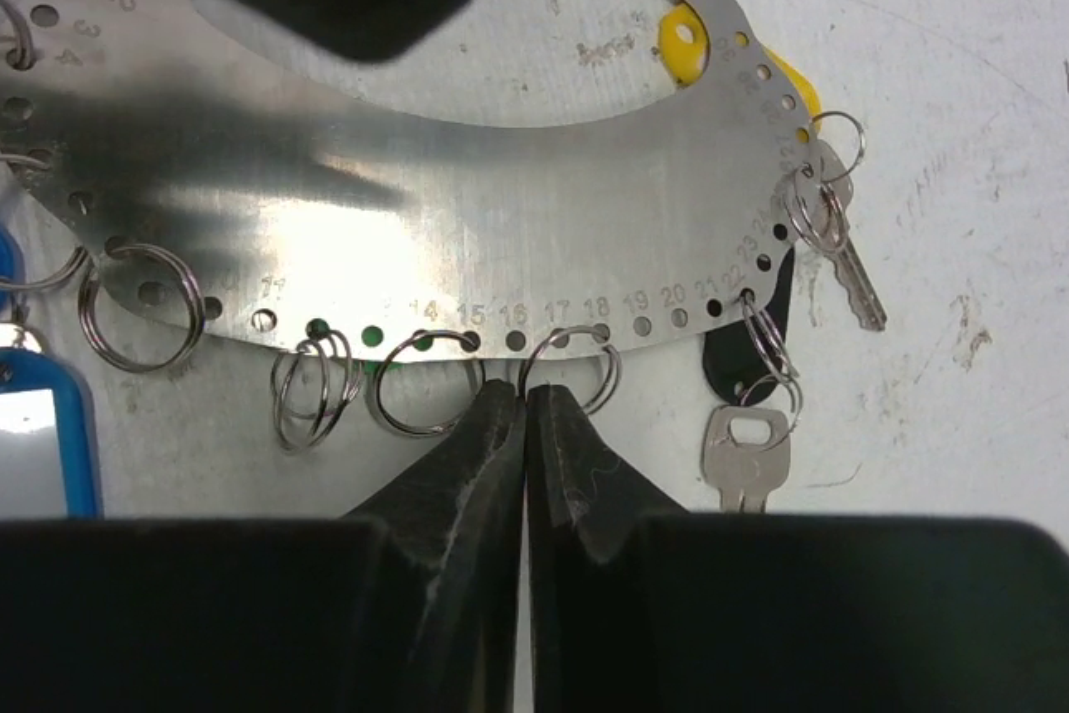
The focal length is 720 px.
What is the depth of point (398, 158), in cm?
14.6
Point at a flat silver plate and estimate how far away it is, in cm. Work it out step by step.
Location: (390, 232)
Opposite edges: (49, 157), (803, 129)
Span in the image = sqrt((803 - 49)^2 + (157 - 129)^2) = 755 px
Real span ≈ 16.2 cm
Distance from the camera = focal length * real span / span in the image = 720 * 16.2 / 755 = 15.4 cm
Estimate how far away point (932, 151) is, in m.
0.203
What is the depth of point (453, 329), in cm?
14.6
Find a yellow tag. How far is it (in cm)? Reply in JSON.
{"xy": [686, 37], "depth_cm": 17.5}
